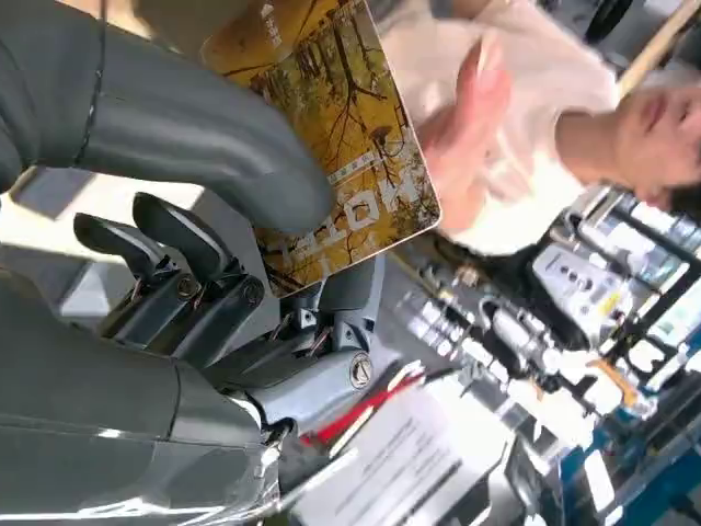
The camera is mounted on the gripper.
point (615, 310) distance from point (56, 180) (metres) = 1.9
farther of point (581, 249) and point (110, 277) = point (581, 249)
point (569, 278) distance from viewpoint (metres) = 1.9
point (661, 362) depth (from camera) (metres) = 1.8
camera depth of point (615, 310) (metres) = 1.9
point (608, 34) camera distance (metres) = 2.7
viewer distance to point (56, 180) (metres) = 0.5
